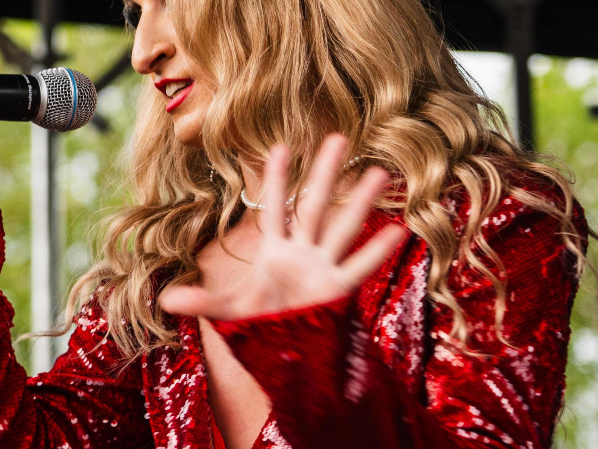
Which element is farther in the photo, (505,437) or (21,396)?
(21,396)

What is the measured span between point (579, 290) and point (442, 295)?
0.20 metres

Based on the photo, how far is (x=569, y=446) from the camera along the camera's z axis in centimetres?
1446

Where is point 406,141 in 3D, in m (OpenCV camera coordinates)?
(0.10, -0.08, 1.21)

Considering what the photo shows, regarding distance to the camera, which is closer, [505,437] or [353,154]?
[505,437]

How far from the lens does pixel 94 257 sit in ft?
5.24

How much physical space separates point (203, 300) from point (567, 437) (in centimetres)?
115

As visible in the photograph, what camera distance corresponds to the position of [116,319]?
1384mm

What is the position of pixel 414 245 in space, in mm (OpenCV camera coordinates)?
(105, 19, 1160)

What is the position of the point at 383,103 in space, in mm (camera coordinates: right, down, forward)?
(83, -120, 1257)

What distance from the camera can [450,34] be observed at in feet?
15.0

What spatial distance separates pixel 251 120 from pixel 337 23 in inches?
5.4

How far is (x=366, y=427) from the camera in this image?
88 cm

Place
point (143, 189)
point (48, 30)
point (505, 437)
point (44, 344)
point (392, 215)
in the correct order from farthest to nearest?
1. point (48, 30)
2. point (44, 344)
3. point (143, 189)
4. point (392, 215)
5. point (505, 437)

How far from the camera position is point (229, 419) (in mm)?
1245

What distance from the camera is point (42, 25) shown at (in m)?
4.02

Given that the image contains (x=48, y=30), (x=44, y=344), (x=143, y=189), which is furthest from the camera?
(x=48, y=30)

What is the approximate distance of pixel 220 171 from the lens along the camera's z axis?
1406mm

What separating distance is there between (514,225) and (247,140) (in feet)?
1.02

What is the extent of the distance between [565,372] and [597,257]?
11617 mm

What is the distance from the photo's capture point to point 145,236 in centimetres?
147

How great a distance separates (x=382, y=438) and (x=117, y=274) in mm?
644
